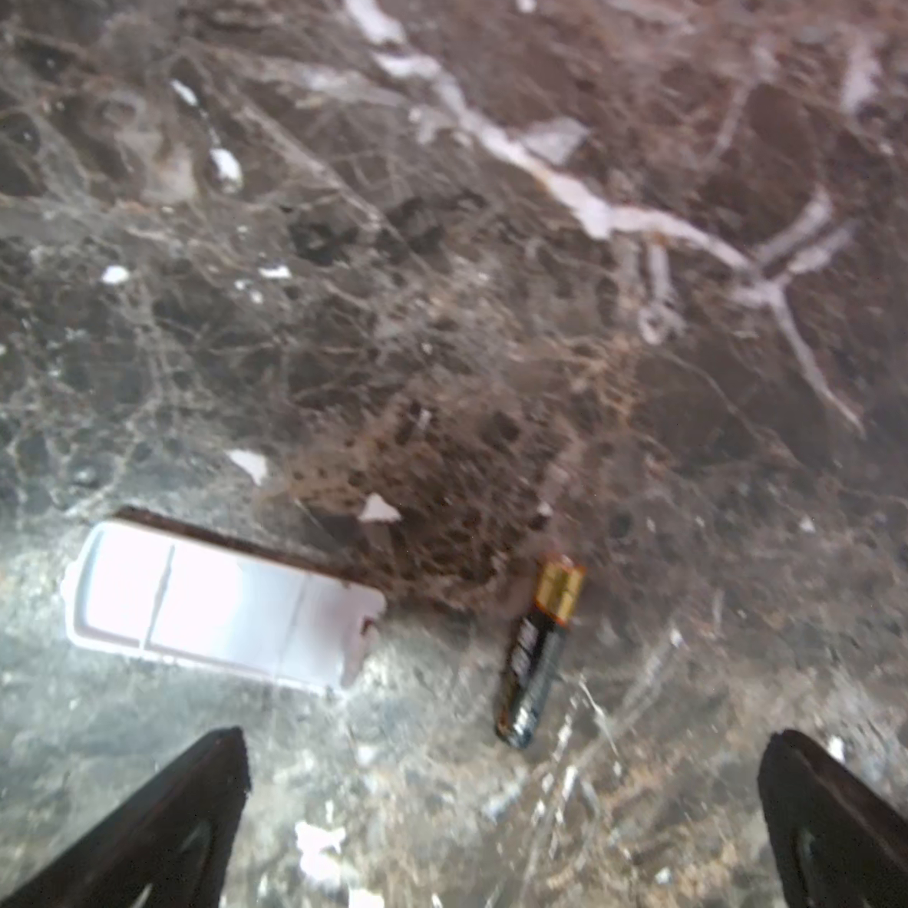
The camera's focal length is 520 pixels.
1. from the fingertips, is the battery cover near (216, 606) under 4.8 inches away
Yes
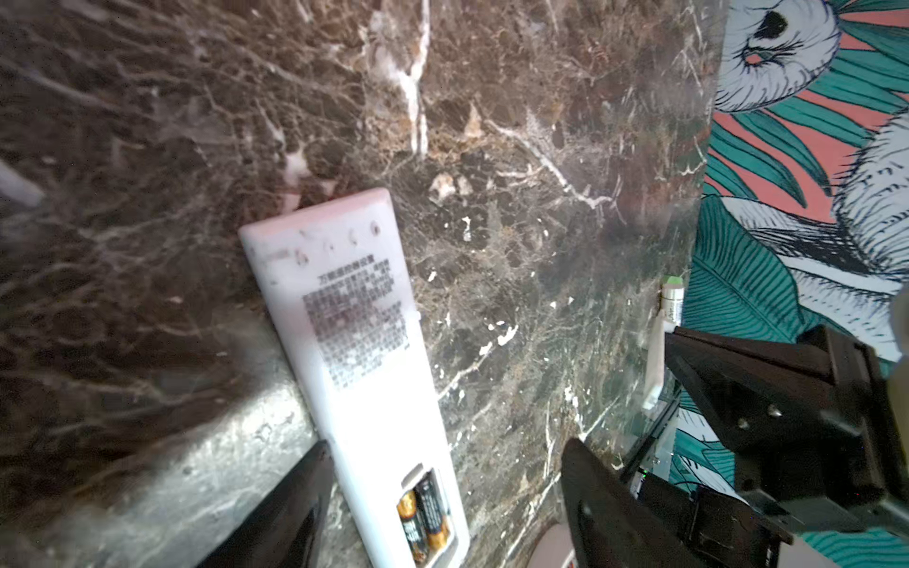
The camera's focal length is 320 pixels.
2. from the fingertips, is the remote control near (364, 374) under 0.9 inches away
No
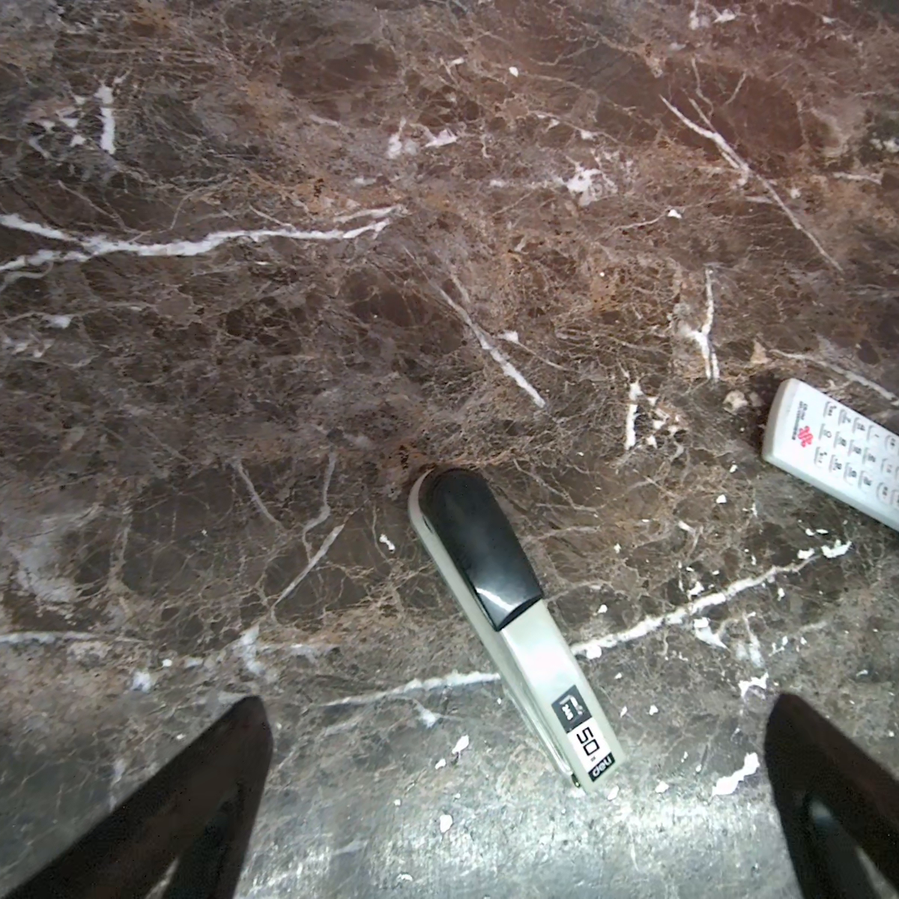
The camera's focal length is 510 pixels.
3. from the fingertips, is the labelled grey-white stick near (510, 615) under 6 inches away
Yes
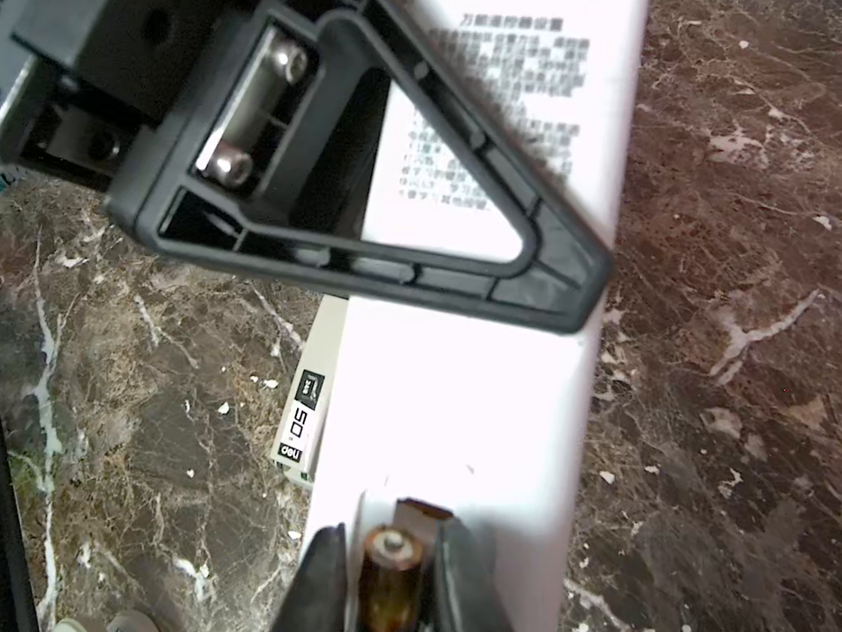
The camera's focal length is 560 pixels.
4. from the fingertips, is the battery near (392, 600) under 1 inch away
Yes
